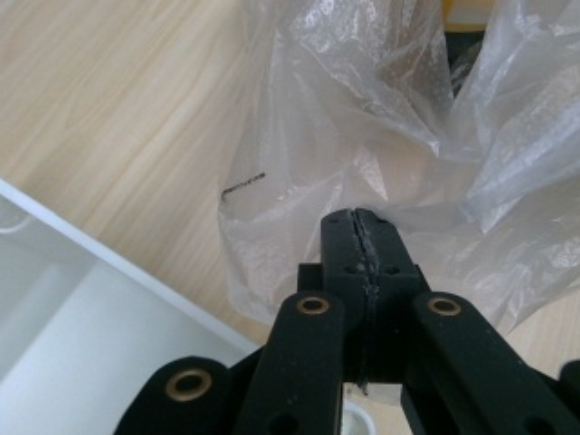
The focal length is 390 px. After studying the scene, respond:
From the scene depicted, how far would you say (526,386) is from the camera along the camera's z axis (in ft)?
0.168

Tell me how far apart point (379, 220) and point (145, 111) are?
0.663 ft

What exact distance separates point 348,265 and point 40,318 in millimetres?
213

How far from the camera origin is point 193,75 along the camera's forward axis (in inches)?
10.86

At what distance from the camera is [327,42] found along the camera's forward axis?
0.158 m

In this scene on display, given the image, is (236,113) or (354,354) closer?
(354,354)

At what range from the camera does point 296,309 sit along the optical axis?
7.2 cm

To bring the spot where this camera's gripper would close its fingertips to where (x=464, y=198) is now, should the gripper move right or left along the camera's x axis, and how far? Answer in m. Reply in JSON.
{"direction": "right", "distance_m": 0.041}

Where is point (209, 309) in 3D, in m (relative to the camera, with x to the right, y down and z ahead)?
(-0.046, 0.052, 0.229)

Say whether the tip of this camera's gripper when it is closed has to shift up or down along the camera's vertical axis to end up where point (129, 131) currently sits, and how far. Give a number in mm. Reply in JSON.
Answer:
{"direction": "up", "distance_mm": 64}

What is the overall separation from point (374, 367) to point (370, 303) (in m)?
0.014

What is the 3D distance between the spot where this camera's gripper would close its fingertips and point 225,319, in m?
0.137

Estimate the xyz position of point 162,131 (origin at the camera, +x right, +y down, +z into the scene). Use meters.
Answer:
(-0.083, -0.056, 0.263)

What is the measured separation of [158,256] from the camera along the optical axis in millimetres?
239

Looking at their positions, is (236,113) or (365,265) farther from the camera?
(236,113)

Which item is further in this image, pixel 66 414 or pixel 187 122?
pixel 187 122

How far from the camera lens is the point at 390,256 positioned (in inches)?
3.50

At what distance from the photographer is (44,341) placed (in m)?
0.226

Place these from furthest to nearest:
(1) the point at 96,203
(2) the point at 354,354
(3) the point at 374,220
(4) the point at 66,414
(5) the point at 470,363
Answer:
(1) the point at 96,203
(4) the point at 66,414
(3) the point at 374,220
(2) the point at 354,354
(5) the point at 470,363

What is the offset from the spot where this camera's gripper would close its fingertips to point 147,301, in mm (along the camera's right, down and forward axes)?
(-99, 40, 118)

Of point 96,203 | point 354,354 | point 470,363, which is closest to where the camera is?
point 470,363

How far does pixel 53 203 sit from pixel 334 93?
0.631 feet

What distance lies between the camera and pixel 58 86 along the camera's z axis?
27.6cm

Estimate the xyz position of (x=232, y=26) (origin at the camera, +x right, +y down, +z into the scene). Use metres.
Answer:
(-0.041, -0.138, 0.287)

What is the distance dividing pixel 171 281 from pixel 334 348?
0.190m

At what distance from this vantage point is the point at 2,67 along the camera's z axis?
0.921 feet

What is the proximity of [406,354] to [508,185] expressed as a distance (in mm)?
77
